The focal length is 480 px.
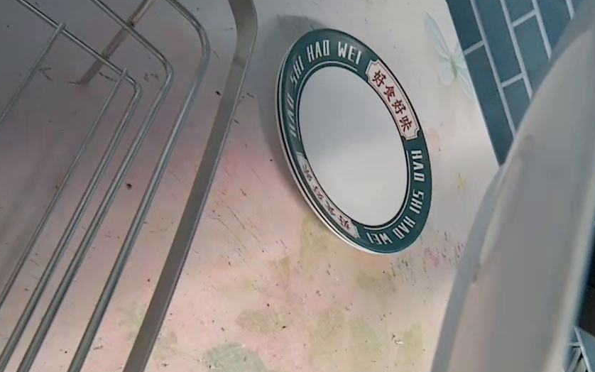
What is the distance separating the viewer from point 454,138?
1.872 feet

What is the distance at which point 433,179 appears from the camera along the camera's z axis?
1.707 ft

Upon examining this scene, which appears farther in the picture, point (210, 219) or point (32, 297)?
point (210, 219)

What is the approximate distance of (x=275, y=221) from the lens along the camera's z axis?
0.36 metres

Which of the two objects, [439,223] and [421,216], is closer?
[421,216]

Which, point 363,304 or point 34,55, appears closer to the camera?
point 34,55

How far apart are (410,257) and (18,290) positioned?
1.009 feet

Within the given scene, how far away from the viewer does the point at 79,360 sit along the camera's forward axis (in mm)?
240

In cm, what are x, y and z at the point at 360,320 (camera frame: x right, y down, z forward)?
(5.3, 10.6, 38.9)

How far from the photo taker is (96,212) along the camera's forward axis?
0.29 meters

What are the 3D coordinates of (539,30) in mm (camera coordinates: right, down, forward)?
(338, -202, 652)

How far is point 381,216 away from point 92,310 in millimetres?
237

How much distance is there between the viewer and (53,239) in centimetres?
27.7

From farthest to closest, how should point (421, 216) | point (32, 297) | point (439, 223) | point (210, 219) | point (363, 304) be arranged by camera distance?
point (439, 223)
point (421, 216)
point (363, 304)
point (210, 219)
point (32, 297)

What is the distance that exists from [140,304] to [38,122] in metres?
0.10

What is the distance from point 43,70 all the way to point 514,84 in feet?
1.97

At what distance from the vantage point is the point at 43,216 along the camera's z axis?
0.28 metres

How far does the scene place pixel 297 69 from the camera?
1.306 ft

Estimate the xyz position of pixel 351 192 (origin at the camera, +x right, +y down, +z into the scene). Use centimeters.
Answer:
(4.8, 0.8, 42.1)

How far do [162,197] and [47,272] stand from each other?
0.07 m

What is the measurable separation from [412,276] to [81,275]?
279mm

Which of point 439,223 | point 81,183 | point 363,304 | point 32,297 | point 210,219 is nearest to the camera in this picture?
point 32,297

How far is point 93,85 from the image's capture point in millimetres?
317
